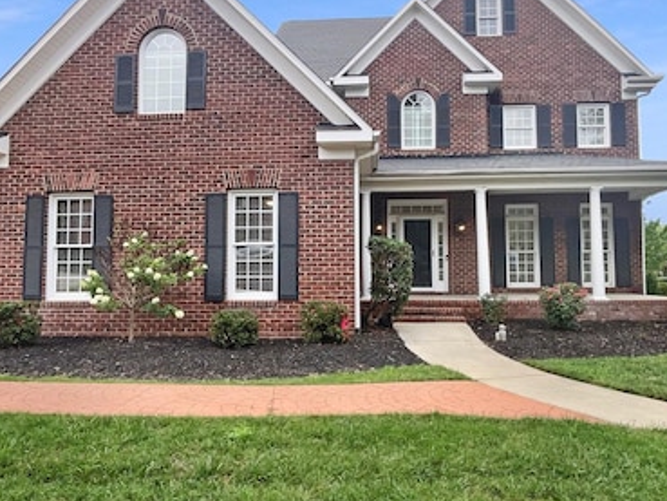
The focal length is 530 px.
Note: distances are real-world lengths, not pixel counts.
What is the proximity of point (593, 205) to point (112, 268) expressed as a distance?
10550mm

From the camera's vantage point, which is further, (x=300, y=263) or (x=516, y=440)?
(x=300, y=263)

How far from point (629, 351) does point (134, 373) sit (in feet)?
25.3

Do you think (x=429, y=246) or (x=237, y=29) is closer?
(x=237, y=29)

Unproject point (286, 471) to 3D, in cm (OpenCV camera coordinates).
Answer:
(-32, 151, 367)

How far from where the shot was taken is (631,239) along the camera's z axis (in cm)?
1490

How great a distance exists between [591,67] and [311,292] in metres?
12.2

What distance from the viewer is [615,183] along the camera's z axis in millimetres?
12551

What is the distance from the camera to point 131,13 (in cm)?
1006

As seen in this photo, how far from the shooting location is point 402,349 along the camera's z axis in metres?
8.55

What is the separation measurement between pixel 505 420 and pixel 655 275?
53.1ft

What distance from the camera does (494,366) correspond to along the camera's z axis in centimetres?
768

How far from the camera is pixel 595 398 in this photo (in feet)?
19.3

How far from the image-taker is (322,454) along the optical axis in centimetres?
393

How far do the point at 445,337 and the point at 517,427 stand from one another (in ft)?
18.0

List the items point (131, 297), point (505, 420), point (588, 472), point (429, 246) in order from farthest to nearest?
point (429, 246)
point (131, 297)
point (505, 420)
point (588, 472)

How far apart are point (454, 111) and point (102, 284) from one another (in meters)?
10.7

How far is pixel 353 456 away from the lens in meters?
3.90

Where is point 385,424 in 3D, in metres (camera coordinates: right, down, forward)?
(0.47, 1.52, 4.66)

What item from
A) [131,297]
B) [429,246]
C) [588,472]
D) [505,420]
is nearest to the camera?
[588,472]

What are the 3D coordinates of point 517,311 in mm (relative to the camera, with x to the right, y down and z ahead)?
(4244, 1413, 12096)

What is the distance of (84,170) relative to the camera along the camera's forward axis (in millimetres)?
9927

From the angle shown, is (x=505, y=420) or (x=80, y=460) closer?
(x=80, y=460)
